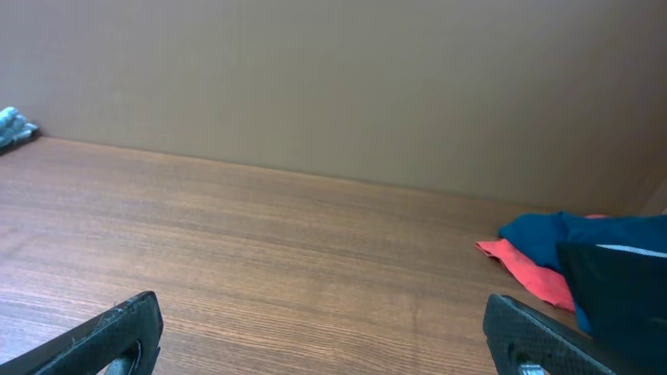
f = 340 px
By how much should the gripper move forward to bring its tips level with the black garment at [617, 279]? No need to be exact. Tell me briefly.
206 millimetres in the pointing direction.
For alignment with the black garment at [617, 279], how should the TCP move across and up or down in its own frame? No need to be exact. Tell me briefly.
Shift 296 millimetres right and 161 millimetres down.
